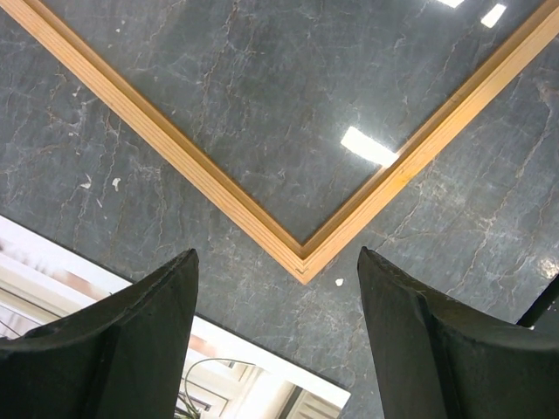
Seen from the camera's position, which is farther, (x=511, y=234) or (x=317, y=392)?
(x=317, y=392)

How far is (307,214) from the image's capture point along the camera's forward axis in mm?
313

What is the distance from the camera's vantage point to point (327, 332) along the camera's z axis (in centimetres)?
33.0

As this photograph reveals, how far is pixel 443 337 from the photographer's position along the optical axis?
73 millimetres

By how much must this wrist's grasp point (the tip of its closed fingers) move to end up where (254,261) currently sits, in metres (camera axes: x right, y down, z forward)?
(-0.021, 0.025, 0.171)

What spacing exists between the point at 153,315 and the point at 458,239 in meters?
0.28

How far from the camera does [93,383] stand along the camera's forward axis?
6.6cm

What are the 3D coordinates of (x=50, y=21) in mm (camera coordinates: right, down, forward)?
(-176, -145, 291)

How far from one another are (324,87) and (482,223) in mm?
172

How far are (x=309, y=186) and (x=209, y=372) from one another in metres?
0.18

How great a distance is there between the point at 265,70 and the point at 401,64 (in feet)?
0.35

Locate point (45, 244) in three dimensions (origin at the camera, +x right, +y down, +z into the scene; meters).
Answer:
(-0.197, 0.030, 0.319)

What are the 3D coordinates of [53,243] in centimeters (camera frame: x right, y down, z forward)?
(-19.1, 2.8, 32.0)

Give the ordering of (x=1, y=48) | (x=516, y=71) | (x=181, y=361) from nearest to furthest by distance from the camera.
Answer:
1. (x=181, y=361)
2. (x=516, y=71)
3. (x=1, y=48)

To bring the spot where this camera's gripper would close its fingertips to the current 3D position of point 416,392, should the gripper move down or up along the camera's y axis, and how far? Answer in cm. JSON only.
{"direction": "down", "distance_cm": 2.4}

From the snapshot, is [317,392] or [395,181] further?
[317,392]

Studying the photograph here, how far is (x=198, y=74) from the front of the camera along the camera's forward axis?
29.6 cm

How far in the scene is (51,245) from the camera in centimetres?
31.9

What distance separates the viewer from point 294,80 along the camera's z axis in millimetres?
296

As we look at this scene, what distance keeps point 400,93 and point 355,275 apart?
0.15 meters

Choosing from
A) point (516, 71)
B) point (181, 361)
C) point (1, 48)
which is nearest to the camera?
point (181, 361)

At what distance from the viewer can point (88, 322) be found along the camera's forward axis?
8.0 centimetres

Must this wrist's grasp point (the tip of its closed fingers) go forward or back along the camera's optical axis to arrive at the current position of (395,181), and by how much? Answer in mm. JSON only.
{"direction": "forward", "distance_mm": 137}

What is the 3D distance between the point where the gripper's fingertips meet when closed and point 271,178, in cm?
16.6

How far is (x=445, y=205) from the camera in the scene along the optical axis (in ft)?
1.02

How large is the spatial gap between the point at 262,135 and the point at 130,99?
10.8 cm

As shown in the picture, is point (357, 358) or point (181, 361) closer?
point (181, 361)
